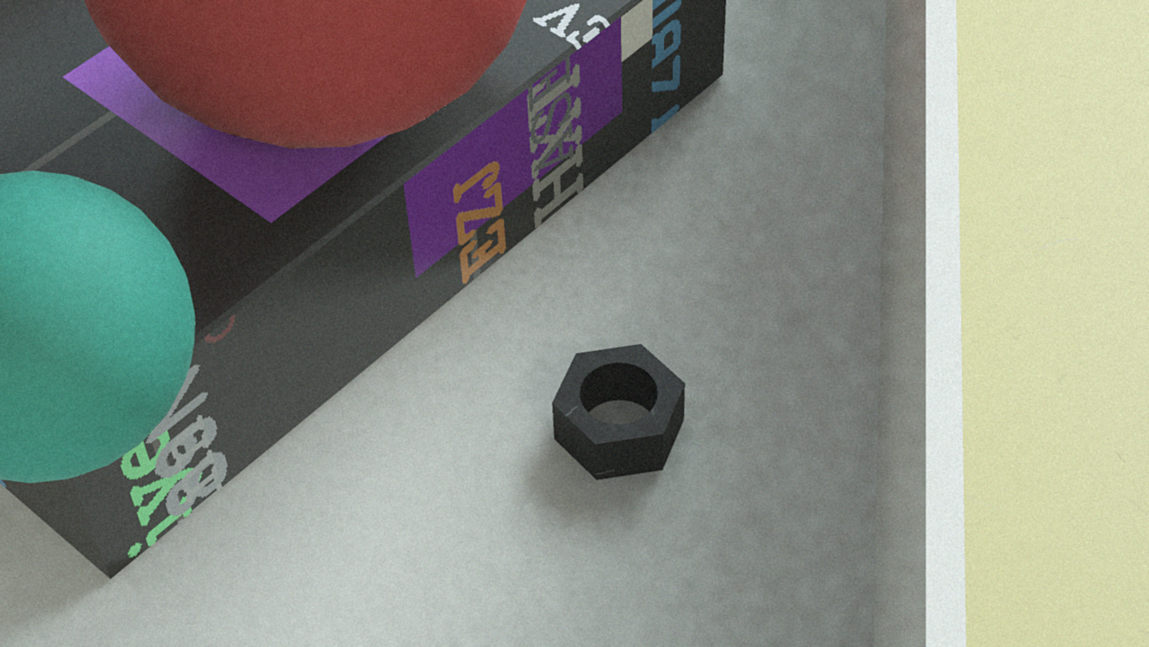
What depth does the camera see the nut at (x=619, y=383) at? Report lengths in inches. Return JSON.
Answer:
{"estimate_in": 12.8}
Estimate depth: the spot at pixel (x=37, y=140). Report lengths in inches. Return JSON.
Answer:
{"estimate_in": 12.7}
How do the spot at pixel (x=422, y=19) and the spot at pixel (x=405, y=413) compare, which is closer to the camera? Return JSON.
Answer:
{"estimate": "spot at pixel (x=422, y=19)"}
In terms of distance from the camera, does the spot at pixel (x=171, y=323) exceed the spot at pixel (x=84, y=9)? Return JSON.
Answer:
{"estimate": false}
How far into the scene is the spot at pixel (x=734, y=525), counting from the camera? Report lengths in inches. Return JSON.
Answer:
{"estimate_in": 12.3}
